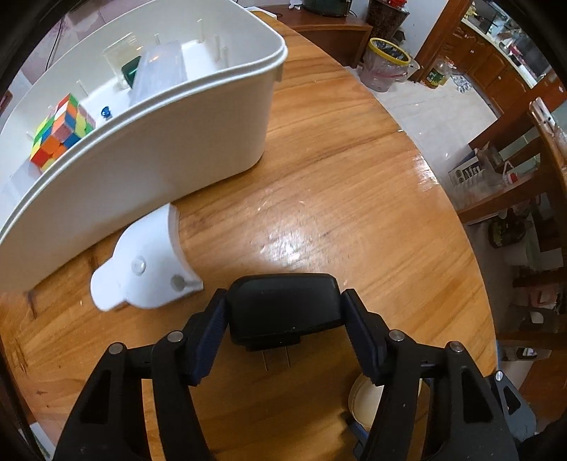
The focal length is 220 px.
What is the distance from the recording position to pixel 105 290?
102 millimetres

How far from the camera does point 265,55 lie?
0.262ft

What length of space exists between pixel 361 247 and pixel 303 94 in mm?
139

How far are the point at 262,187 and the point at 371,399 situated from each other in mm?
151

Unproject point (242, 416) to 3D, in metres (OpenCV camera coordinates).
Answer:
(-0.028, 0.120, 0.107)

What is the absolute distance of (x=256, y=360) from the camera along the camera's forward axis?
0.383 ft

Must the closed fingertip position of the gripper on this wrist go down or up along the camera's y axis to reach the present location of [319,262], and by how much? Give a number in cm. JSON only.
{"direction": "up", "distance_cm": 1.9}

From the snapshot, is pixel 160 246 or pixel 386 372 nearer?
pixel 386 372

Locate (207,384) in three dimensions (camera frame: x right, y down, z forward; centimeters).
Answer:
(-5.0, 9.5, 11.1)

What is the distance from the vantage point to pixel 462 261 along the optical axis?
0.467ft

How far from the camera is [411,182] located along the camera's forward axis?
0.500 feet

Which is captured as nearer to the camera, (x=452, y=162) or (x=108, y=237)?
(x=108, y=237)

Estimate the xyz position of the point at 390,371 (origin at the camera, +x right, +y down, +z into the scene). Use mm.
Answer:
(35, 44, 55)

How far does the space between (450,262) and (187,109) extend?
0.201 meters

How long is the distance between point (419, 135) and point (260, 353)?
1341mm

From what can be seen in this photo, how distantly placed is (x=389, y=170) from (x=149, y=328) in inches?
8.27

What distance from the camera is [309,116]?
0.157m

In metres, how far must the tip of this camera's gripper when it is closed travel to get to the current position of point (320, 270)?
0.027

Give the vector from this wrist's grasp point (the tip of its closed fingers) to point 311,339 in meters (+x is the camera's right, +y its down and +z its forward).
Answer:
(0.017, 0.027, -0.008)

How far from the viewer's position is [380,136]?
15.9 centimetres

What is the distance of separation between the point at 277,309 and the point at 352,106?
178 mm

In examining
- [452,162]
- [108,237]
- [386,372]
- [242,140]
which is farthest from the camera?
[452,162]

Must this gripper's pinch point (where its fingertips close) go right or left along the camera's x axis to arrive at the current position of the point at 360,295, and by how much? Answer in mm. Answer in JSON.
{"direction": "right", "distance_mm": 49}

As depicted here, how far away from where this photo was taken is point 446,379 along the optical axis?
0.049 meters

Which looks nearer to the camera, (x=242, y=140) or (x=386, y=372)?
(x=386, y=372)

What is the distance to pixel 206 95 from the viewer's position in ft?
0.202

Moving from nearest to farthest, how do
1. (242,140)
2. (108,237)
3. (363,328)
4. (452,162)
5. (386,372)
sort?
(386,372), (363,328), (242,140), (108,237), (452,162)
